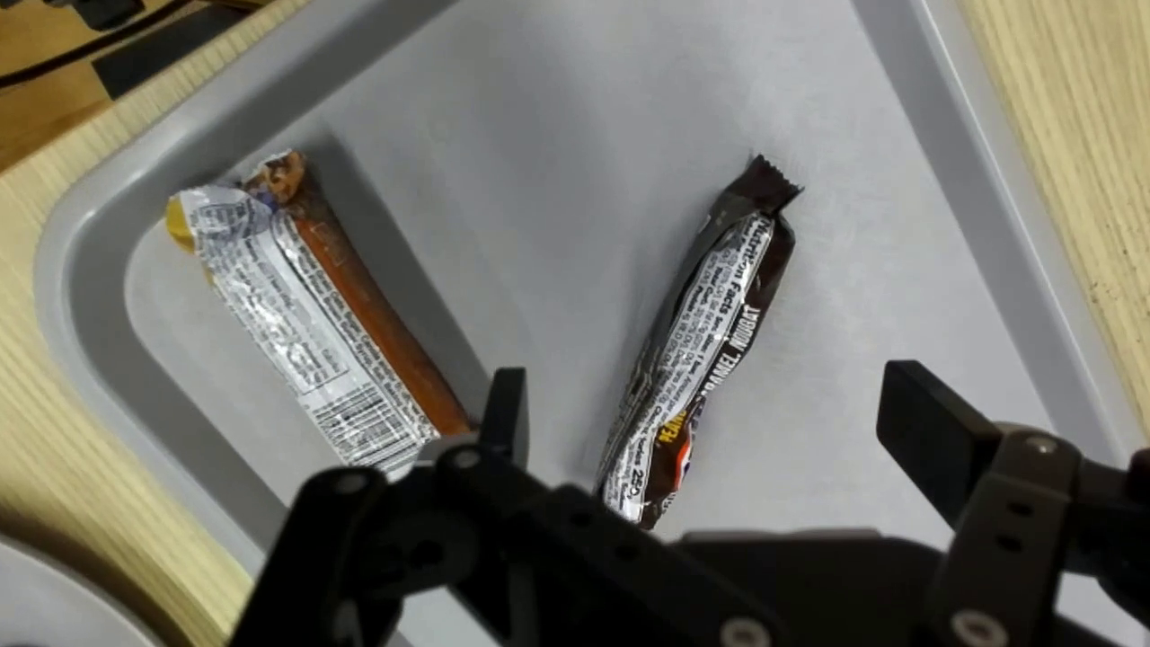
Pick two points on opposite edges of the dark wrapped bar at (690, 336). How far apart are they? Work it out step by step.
True size ~ 3.1 cm
Edges: (655, 319), (741, 360)
Size in the image = sqrt((741 - 655)**2 + (360 - 319)**2) = 95 px
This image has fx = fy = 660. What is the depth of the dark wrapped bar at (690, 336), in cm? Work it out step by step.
Distance from the camera = focal length * true size / size in the image = 660 * 3.1 / 95 = 21.5 cm
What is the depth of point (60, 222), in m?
0.210
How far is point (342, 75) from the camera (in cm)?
20.7
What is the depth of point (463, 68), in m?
0.208
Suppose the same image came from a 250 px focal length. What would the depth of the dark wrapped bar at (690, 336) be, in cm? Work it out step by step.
Distance from the camera = focal length * true size / size in the image = 250 * 3.1 / 95 = 8.2 cm
